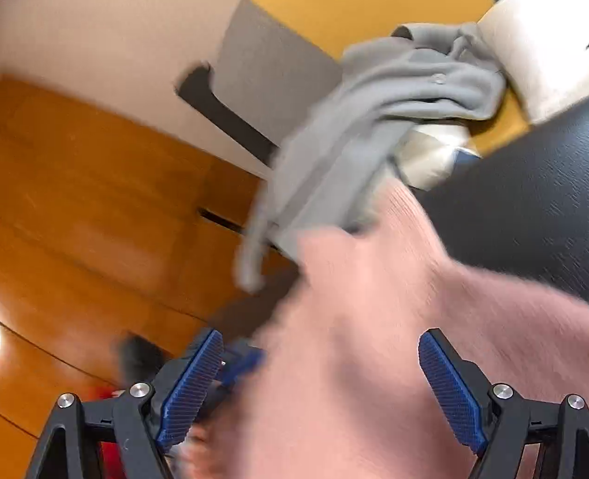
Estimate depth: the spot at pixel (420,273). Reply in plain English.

0.151 m or so.

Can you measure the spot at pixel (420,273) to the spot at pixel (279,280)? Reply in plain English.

It comes to 0.278 m.

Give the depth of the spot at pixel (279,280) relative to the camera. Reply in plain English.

0.410 m from the camera.

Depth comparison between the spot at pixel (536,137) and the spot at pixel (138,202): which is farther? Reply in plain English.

The spot at pixel (138,202) sits farther back.

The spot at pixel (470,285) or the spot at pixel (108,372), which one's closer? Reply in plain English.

It looks like the spot at pixel (470,285) is nearer.

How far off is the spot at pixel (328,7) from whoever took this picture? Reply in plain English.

0.483 m or so.

